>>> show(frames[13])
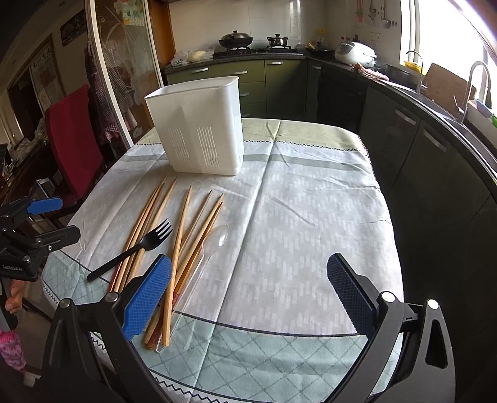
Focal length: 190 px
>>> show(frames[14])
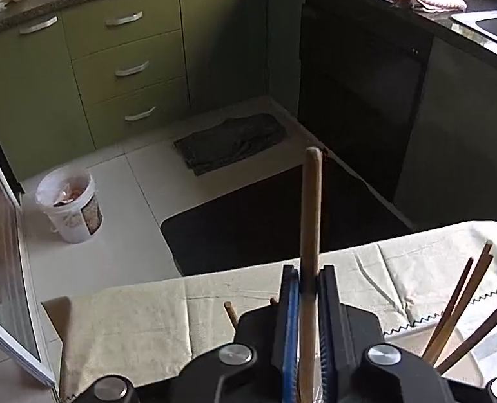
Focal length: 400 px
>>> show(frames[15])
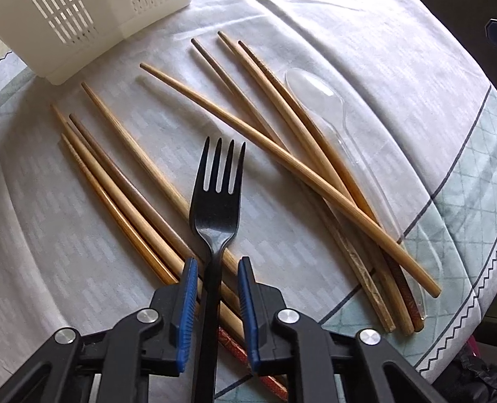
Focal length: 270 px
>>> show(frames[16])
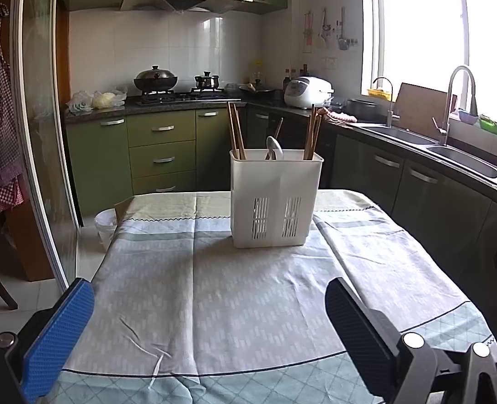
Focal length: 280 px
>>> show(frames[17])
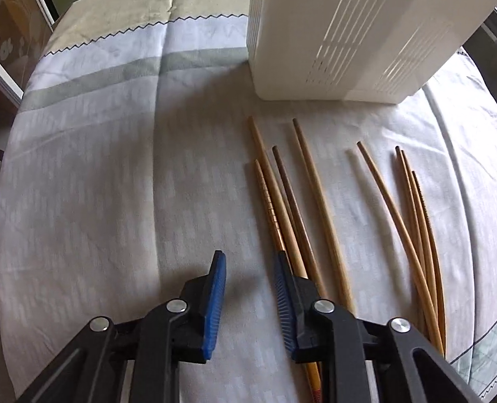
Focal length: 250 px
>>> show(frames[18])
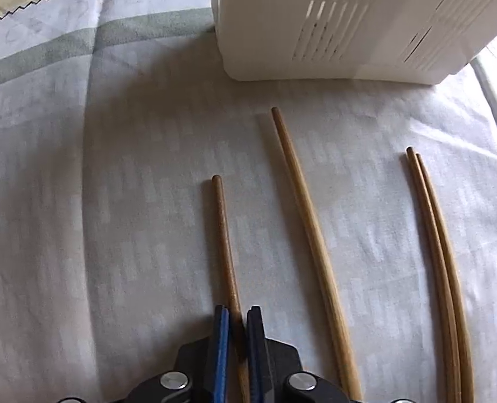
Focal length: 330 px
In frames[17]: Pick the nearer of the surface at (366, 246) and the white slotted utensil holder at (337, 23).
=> The white slotted utensil holder at (337, 23) is nearer.
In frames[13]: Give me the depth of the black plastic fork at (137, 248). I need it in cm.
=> Somewhere near 23.2cm.
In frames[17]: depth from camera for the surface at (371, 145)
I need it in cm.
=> Somewhere near 16.3cm.
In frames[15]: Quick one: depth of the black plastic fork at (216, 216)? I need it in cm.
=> Depth: 13.5cm.
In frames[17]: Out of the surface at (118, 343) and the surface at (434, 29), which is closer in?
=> The surface at (118, 343) is closest.
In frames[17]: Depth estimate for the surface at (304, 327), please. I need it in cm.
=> Approximately 7.2cm.
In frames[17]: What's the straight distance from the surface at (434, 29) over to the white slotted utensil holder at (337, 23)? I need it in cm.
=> Somewhere around 6.3cm.
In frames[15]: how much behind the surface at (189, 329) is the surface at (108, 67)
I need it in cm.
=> About 7.5cm.
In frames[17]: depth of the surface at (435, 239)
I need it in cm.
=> It's 14.9cm away.
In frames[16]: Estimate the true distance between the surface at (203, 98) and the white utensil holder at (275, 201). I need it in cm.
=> 167.3cm or so.
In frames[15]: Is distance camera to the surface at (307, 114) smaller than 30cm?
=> Yes.
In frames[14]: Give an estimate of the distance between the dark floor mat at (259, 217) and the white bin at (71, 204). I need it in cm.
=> The distance is about 68.4cm.
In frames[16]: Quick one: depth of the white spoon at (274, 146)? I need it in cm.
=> The camera is 45.6cm from the white spoon at (274, 146).
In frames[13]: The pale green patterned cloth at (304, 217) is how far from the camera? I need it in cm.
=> I'd say 25.3cm.
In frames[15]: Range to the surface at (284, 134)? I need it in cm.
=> 15.1cm or so.
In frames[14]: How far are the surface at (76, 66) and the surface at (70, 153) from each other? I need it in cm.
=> Estimated: 41.1cm.
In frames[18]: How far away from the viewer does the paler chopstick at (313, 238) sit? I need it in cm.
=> Roughly 13.2cm from the viewpoint.
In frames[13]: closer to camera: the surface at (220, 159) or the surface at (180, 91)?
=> The closer one is the surface at (180, 91).
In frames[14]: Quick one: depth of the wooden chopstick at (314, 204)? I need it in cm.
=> Somewhere near 12.5cm.
